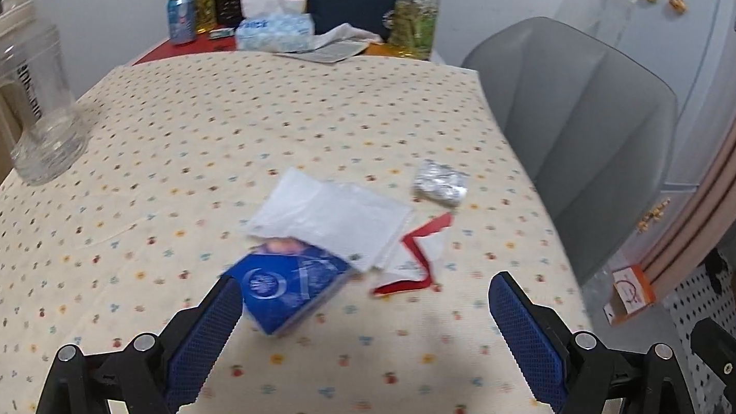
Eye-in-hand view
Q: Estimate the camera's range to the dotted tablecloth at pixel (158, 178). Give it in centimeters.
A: Roughly 25.9 cm
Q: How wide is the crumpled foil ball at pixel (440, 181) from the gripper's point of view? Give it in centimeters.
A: Roughly 4.5 cm
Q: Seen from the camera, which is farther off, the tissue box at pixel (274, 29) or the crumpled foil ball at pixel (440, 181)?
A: The tissue box
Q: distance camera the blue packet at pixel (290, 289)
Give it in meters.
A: Roughly 0.178 m
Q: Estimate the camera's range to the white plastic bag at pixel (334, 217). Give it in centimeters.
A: Roughly 21.4 cm
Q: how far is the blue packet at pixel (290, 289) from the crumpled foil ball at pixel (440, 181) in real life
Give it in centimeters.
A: Roughly 15.3 cm
